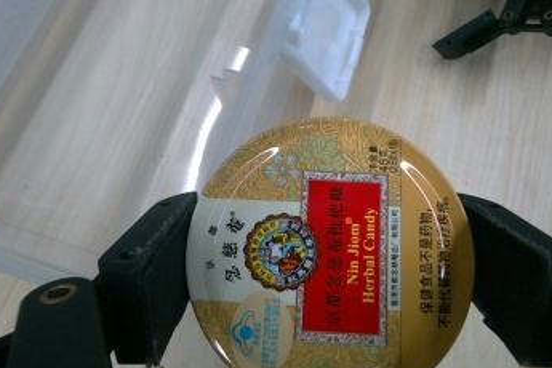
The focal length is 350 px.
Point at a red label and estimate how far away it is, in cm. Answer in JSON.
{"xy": [341, 304], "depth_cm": 7.9}
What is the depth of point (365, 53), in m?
0.26
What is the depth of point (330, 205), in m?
0.08
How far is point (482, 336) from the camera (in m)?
0.21
